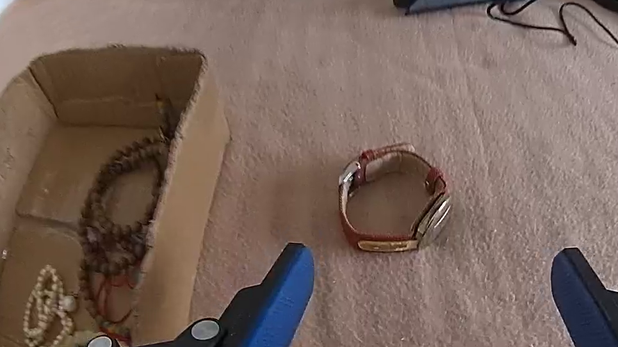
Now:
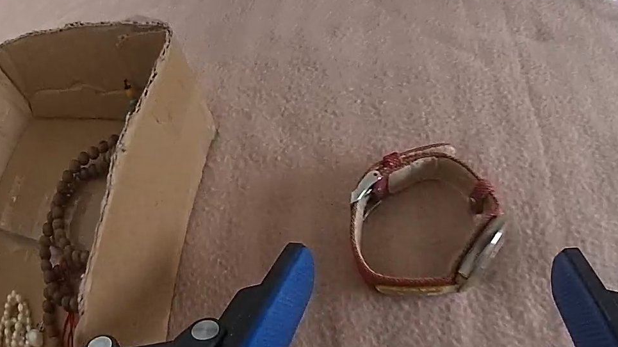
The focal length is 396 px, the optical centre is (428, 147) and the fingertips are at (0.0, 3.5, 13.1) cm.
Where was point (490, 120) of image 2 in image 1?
[442, 128]
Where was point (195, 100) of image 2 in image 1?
[217, 113]
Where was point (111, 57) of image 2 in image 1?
[146, 75]
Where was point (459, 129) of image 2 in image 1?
[418, 135]
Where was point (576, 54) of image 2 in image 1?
[515, 77]
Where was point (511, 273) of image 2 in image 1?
[458, 238]
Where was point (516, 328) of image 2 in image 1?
[463, 278]
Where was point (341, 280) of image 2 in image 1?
[332, 242]
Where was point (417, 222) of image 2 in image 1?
[387, 200]
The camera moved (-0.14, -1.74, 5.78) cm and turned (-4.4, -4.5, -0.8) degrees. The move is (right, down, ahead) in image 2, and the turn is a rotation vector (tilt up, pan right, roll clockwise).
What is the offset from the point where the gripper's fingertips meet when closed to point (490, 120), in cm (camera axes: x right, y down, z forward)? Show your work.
In image 1: (442, 128)
Lens distortion: small
With the camera's turn undone = (442, 128) rotated by (4.4, 4.5, 0.8) degrees = (474, 98)
Disparity in y = 98 - 120 = -22 px
Pixels from centre = 98 - 147 = -49 px
Depth = (focal length * move down - pixels from centre * move ahead) / disparity = (396 * (-1.74) - (-49) * 5.78) / (-22) = (-689.04 - (-283.22)) / (-22) = -405.82 / (-22) = 18.4 cm
Right of the camera = (x - centre x) * depth / focal length = (490 - 428) * 18.4 / 396 = 2.9 cm
Down from the camera = (y - centre y) * depth / focal length = (120 - 147) * 18.4 / 396 = -1.3 cm
Offset = (right, down, depth) - fingertips = (2.9, -1.3, 18.4) - (0.0, 3.5, 13.1) = (2.9, -4.8, 5.3) cm
Would closing now pinch that exact spot? no
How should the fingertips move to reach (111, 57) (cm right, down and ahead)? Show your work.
In image 1: (146, 75)
Lens distortion: too large to triangulate
Estimated depth ~ 13.6 cm
Right of the camera ~ -14.8 cm
Down from the camera ~ -4.2 cm
Offset = (right, down, depth) - fingertips = (-14.8, -4.2, 13.6) - (0.0, 3.5, 13.1) = (-14.8, -7.7, 0.5) cm
Would closing now pinch that exact spot? no
